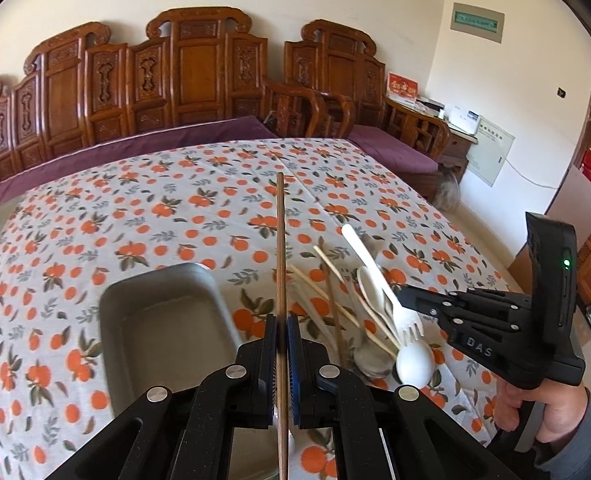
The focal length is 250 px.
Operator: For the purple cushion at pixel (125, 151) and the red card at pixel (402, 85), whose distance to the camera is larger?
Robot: the red card
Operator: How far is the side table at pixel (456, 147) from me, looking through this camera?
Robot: 1.363 meters
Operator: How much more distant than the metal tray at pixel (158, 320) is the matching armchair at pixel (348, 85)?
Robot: 1.079 meters
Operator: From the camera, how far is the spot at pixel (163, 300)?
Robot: 0.255 meters
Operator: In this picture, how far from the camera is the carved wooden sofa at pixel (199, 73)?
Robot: 0.974 meters
